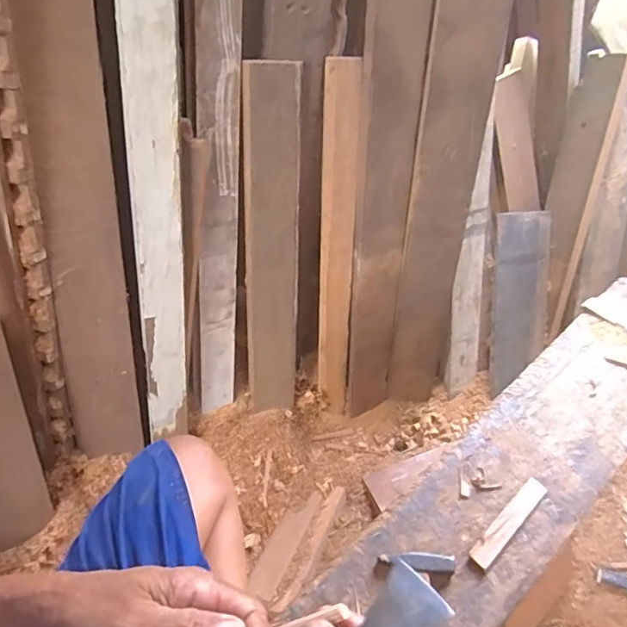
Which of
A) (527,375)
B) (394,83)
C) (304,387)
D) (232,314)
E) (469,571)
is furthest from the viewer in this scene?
(304,387)

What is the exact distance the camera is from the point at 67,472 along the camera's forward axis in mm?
959

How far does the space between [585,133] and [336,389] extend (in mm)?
837

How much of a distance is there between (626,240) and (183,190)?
42.07 inches

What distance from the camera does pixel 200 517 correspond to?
550 mm

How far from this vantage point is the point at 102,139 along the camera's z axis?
721 millimetres

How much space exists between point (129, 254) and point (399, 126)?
53.6cm

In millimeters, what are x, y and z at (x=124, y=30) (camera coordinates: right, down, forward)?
(-257, -385, 700)

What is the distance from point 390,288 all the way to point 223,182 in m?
0.435

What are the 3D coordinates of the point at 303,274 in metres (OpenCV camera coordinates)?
(-0.023, -0.092, 1.192)

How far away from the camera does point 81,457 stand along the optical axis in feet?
3.164

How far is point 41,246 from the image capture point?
76.7 cm

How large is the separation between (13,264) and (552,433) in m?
0.843

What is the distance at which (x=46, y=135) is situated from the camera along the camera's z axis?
0.693 m

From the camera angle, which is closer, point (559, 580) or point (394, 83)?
point (394, 83)

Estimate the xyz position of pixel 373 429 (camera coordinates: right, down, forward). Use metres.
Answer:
(0.154, 0.299, 1.299)

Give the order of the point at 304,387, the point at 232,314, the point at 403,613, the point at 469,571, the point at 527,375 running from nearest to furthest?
the point at 403,613
the point at 469,571
the point at 527,375
the point at 232,314
the point at 304,387

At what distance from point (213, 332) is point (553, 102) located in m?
0.949

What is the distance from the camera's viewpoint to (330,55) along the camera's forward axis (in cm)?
89.2

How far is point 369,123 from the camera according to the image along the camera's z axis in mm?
946

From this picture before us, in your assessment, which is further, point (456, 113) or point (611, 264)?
point (611, 264)

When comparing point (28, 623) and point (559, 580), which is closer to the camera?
point (28, 623)

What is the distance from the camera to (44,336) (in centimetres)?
82.9
